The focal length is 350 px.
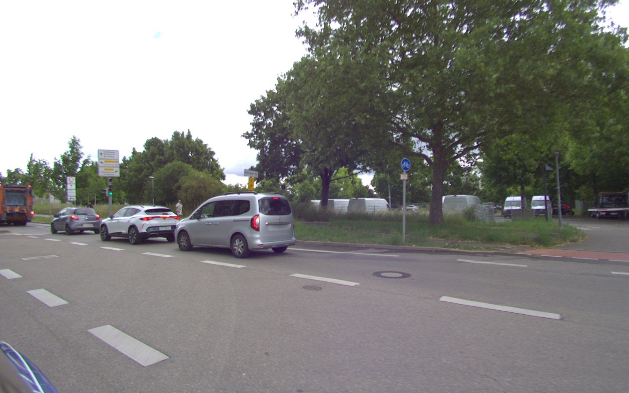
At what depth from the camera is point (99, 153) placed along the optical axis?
27.5 meters

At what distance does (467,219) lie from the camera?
23.8 metres

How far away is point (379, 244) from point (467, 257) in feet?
10.2

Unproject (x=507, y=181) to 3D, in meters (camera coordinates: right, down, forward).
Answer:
(14.57, -1.08, 26.69)

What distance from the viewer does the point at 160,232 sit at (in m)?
13.4

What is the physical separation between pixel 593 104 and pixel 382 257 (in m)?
9.38

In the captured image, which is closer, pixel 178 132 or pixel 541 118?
pixel 541 118

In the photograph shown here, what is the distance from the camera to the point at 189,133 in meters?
40.4

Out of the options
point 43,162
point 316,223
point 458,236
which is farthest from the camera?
point 43,162

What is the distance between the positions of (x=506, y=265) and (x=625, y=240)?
342 inches

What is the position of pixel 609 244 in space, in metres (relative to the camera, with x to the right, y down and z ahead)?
(9.91, 1.58, 11.98)

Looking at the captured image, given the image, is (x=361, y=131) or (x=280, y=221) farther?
(x=361, y=131)

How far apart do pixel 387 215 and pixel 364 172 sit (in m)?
6.43

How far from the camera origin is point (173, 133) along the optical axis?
40.6 m

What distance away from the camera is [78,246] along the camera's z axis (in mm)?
13499

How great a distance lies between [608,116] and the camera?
1191 centimetres

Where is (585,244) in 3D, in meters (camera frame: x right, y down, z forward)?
(9.30, 1.60, 12.19)

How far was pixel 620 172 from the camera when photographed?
40551 millimetres

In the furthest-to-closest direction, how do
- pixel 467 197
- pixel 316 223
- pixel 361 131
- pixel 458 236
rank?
pixel 467 197
pixel 316 223
pixel 361 131
pixel 458 236

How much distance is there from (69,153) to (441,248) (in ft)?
110

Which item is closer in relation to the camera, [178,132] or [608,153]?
[608,153]

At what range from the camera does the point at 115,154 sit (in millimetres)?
28208

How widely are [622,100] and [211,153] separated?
36.8 meters
